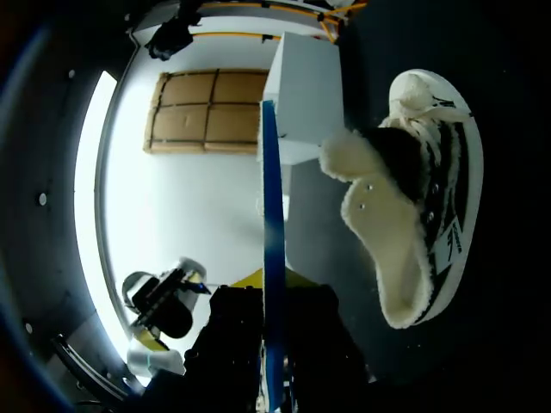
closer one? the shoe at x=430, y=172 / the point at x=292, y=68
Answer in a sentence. It's the shoe at x=430, y=172.
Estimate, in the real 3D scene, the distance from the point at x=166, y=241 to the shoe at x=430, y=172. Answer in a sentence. It comes to 176.0 cm.
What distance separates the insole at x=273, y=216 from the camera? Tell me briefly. 7.5 cm, roughly.
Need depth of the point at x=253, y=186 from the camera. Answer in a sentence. The depth is 150.3 cm.
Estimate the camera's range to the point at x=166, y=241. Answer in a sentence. The camera is 142.1 cm from the point at x=166, y=241.
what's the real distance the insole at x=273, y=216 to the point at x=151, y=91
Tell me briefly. Looks like 208.9 cm.
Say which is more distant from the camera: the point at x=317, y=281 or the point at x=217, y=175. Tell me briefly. The point at x=217, y=175, I'd say.
